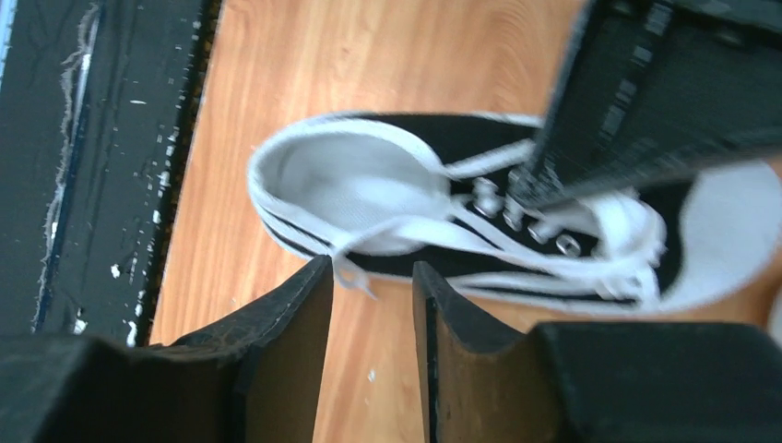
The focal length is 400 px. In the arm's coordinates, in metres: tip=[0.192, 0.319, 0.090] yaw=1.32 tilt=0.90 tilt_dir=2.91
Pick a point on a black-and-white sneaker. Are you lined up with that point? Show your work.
Black-and-white sneaker: pixel (378, 186)
Where the gripper would land if it went straight down: (383, 254)
Gap right in the image ≈ 0.001 m
Gap up in the image ≈ 0.033 m
Image right, in the arm's axes = (cos(yaw), sin(yaw)) = (cos(1.32), sin(1.32)) = (0.248, 0.969)
Image up, in the arm's axes = (-sin(yaw), cos(yaw)) = (-0.969, 0.248)
Move = gap right × image right + gap up × image up = 0.001 × (0.248, 0.969) + 0.033 × (-0.969, 0.248) = (-0.032, 0.009) m
Goal = tip + move = (0.192, 0.319) + (-0.032, 0.009) = (0.160, 0.328) m
Distance to move = √((-0.032)² + 0.009²) = 0.033 m
Lined up (within 0.02 m)? 0.033 ≥ 0.02, so no
